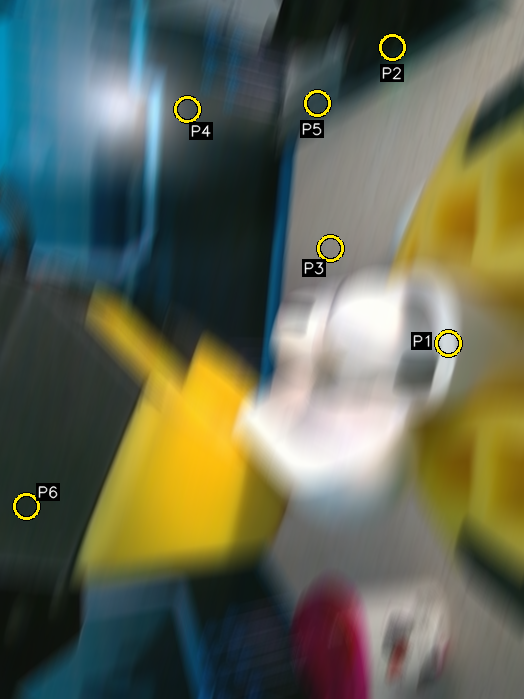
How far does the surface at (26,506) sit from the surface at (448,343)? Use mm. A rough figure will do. around 69 mm
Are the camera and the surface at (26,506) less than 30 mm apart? no
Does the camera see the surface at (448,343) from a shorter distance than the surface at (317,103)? yes
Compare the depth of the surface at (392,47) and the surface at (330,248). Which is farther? the surface at (330,248)
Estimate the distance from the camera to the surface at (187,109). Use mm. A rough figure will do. around 659 mm
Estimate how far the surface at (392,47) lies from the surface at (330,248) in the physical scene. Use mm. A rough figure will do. around 221 mm
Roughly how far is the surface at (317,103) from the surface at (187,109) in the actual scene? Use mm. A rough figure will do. around 209 mm
